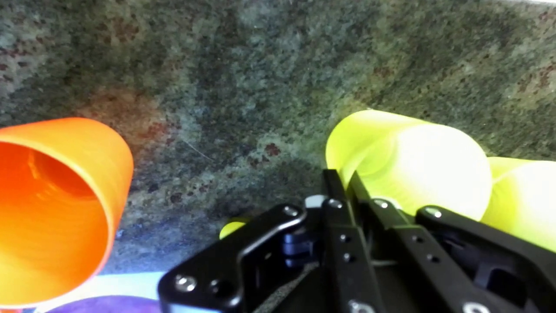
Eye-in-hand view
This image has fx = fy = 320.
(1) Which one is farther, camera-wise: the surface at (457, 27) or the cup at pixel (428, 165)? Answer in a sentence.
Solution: The surface at (457, 27), it's more distant.
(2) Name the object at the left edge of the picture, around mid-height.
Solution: An orange cup.
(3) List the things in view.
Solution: There is an orange cup, yellow-green cups, a black gripper, a small yellow item, and a purple item with a pale blue rim, all on a dark speckled surface.
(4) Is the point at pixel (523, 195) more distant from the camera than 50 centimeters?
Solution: no
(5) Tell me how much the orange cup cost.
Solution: Can't tell from the photo.
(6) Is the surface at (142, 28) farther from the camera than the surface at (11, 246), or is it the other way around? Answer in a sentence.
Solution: That's the surface at (142, 28).
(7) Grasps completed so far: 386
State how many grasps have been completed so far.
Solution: 386 grasps have been completed so far.
